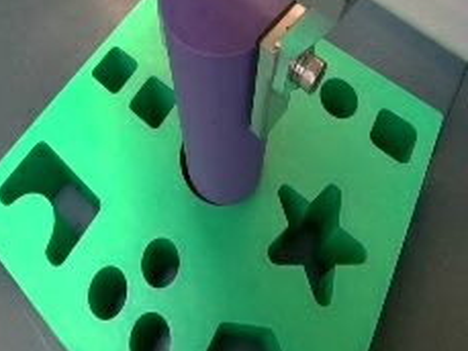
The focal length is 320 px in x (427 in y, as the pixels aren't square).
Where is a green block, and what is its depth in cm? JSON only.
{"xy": [144, 264], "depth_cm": 19.3}
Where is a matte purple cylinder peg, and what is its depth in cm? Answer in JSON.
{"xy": [217, 1], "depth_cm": 12.4}
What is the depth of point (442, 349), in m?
0.203
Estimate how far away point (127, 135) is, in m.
0.222
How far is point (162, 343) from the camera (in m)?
0.212
